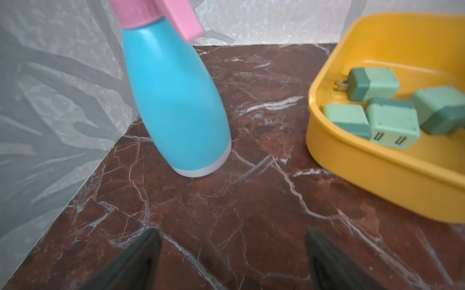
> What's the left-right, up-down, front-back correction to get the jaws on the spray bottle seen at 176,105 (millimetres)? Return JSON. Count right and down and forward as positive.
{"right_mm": -43, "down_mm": -56, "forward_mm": 63}
